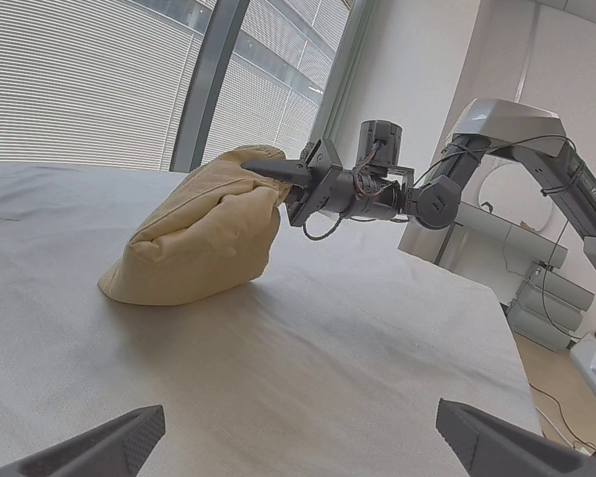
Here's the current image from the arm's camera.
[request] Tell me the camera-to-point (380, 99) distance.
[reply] 6.5 ft
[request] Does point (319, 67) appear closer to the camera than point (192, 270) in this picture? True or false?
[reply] False
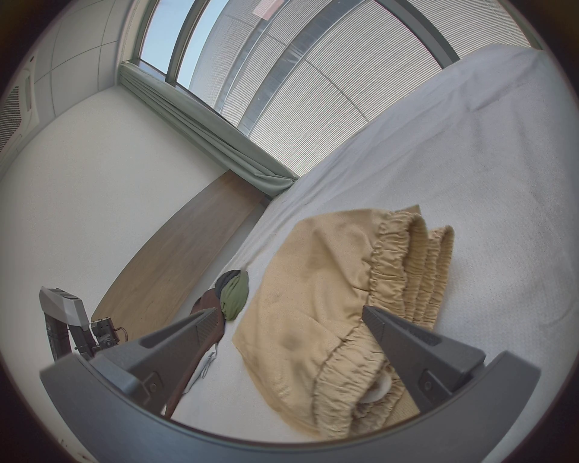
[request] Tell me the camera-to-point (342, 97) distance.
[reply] 2.4 ft
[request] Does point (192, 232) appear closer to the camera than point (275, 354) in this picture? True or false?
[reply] False
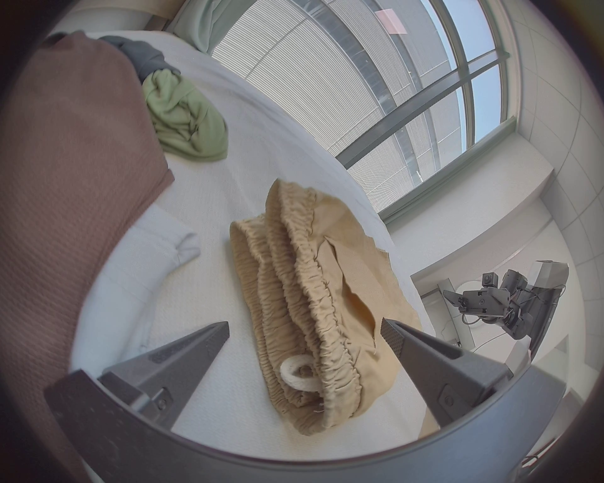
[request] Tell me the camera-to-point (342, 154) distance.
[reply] 4.5 ft
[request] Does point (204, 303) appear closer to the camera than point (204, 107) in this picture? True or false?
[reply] True
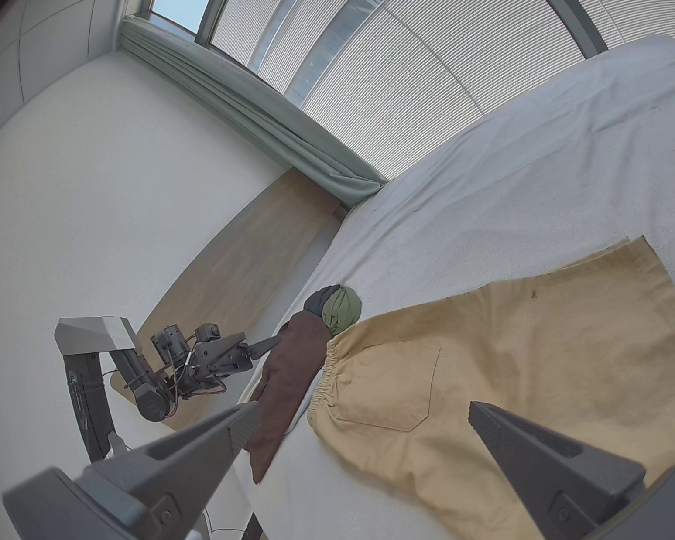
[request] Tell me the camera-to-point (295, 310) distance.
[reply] 2.9 ft
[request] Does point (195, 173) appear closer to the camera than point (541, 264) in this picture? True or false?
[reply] False
